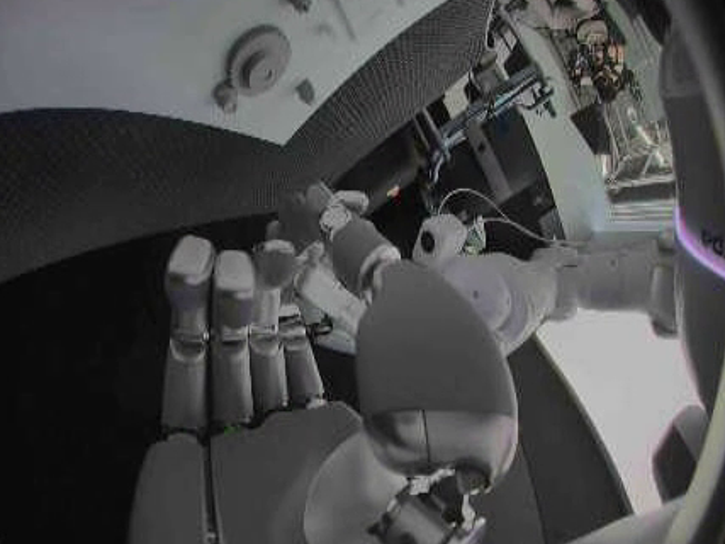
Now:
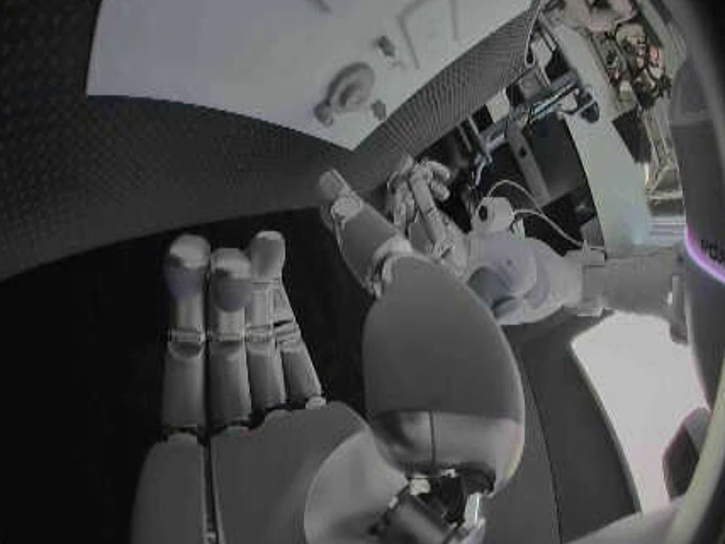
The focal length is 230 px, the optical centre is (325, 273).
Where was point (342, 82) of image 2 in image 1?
[241, 51]
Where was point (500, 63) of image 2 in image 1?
[458, 41]
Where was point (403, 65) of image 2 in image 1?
[330, 31]
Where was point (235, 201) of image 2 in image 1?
[143, 215]
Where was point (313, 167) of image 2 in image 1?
[237, 169]
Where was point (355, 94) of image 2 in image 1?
[260, 66]
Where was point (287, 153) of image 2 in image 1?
[195, 153]
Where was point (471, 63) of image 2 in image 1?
[422, 39]
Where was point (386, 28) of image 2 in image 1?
out of view
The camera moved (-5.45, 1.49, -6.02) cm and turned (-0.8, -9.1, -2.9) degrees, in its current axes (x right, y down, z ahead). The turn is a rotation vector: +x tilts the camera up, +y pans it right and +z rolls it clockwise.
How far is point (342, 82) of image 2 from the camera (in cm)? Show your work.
In image 1: (241, 51)
Lens distortion: too large to triangulate
Estimated depth ~ 21.2 cm
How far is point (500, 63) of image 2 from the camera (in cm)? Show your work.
In image 1: (458, 41)
Lens distortion: too large to triangulate
Estimated depth ~ 31.7 cm
